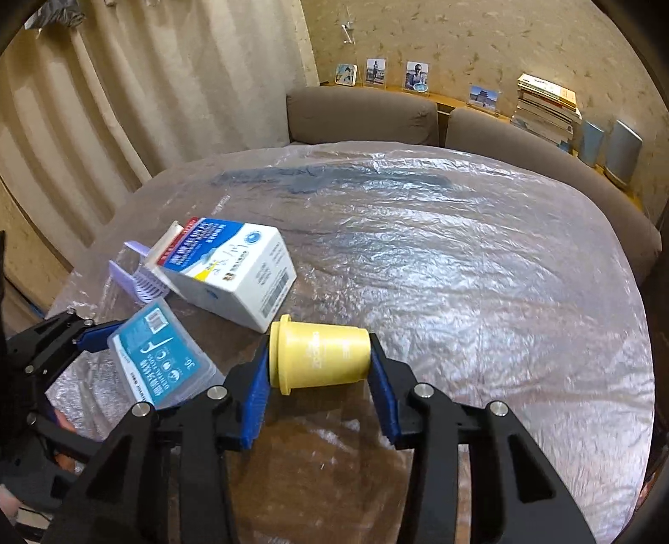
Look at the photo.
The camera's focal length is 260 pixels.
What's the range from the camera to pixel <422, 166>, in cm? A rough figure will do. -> 25 cm
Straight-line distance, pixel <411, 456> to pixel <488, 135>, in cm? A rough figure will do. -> 97 cm
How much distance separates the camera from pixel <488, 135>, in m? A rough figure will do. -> 0.70 m
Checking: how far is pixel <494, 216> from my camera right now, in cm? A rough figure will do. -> 19 cm
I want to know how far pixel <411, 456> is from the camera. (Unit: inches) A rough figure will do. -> 4 in
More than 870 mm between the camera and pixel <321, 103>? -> Yes
